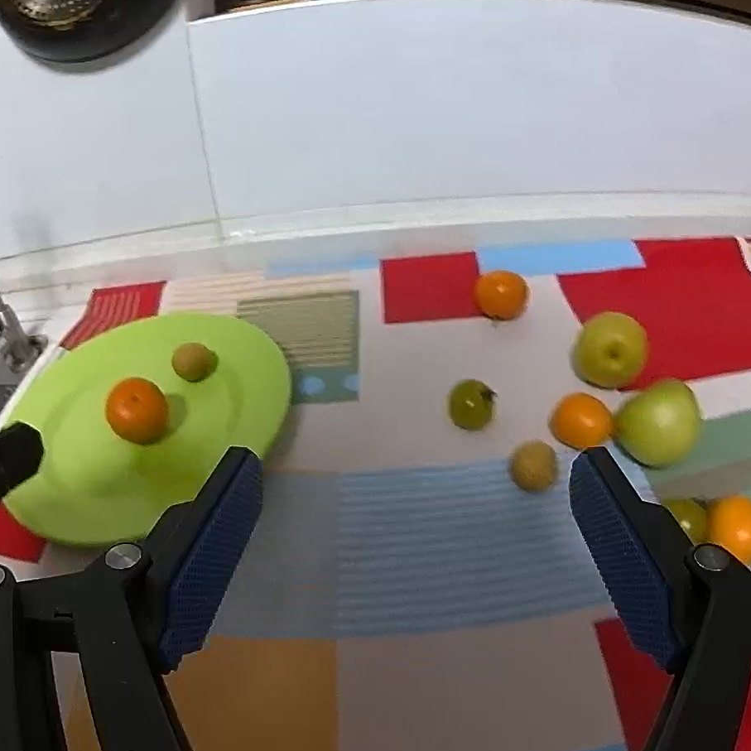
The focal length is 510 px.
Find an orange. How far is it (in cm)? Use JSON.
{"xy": [583, 418], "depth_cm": 27.2}
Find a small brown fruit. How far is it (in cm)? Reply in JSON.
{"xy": [533, 464], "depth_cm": 25.1}
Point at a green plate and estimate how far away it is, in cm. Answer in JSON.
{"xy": [245, 382], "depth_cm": 32.9}
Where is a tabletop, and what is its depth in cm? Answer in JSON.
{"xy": [328, 656], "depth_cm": 18.4}
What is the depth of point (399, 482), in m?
0.270
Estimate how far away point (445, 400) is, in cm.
32.7
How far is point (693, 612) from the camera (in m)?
0.061
